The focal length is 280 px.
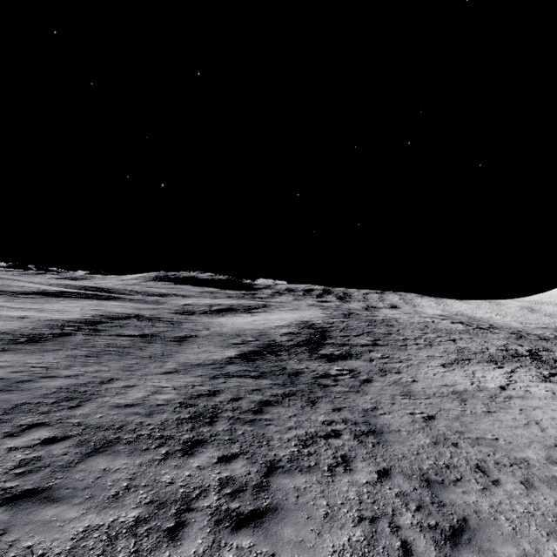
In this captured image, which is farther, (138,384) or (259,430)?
(138,384)

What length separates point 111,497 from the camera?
17.1 ft

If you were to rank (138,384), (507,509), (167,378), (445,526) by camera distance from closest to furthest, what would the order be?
(445,526) < (507,509) < (138,384) < (167,378)

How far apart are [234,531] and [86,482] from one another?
10.1ft

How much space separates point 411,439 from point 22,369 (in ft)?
48.2

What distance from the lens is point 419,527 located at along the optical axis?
5.61 metres

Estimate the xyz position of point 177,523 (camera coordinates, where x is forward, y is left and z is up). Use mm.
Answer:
(4855, 1768, -4271)

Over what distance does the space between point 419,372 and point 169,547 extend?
18.2 meters

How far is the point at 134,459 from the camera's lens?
6391 millimetres

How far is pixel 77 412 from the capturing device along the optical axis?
26.6 ft

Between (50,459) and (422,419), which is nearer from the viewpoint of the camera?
(50,459)

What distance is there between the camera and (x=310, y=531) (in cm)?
513

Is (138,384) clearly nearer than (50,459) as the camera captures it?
No

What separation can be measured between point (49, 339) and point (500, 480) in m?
20.5

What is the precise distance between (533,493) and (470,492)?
5.97 feet

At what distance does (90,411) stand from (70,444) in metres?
1.86

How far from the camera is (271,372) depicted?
51.4 ft

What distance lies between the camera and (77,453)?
629 centimetres

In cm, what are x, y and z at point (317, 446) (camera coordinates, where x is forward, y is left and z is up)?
(827, -115, -500)

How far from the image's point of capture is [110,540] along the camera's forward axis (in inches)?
172

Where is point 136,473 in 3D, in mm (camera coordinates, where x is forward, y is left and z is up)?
(5941, 3036, -4168)

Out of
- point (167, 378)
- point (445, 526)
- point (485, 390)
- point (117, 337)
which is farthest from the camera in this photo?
point (117, 337)

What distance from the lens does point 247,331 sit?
25.9 metres
